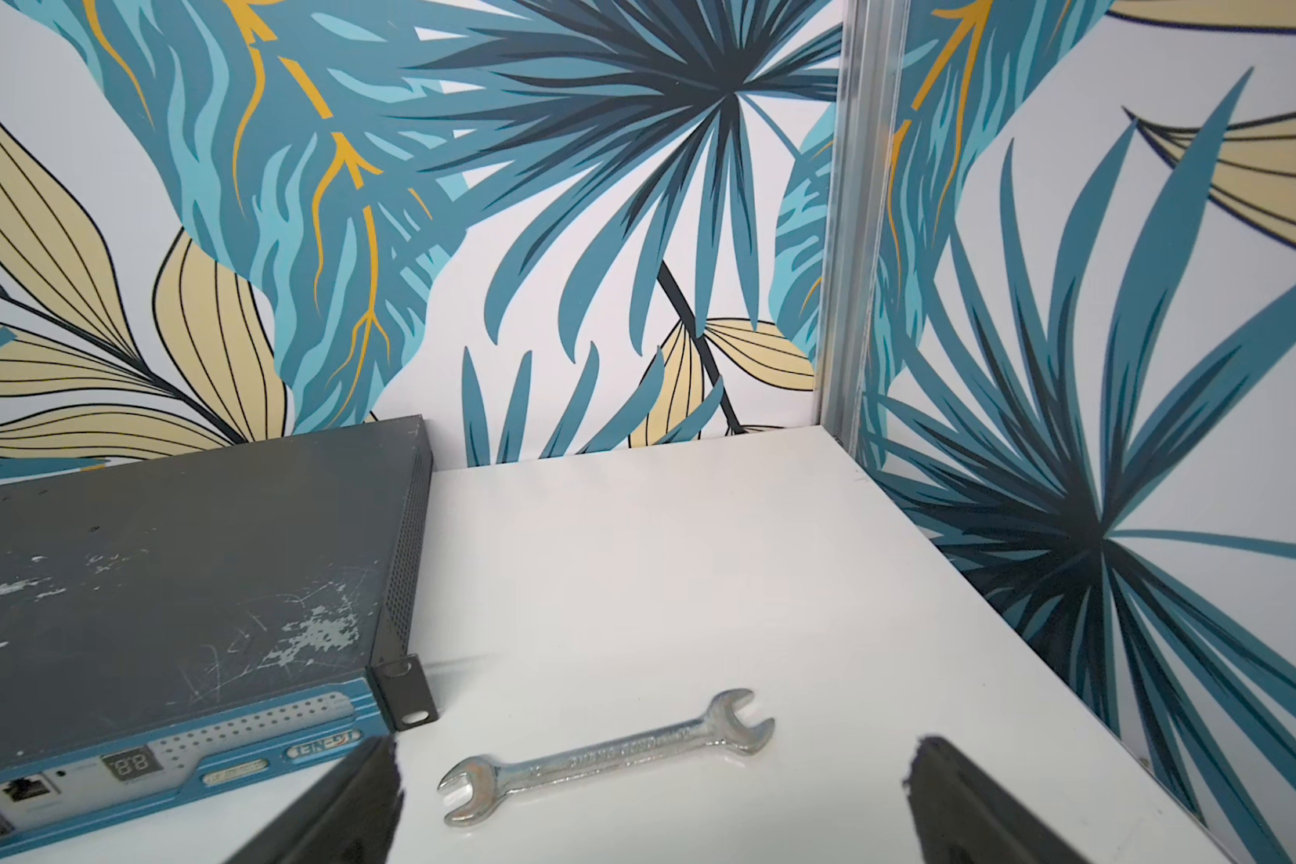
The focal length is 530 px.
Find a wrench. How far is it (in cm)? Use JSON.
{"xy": [493, 778], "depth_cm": 23.3}
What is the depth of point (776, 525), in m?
0.383
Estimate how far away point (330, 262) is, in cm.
42.5
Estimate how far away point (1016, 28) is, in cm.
29.3
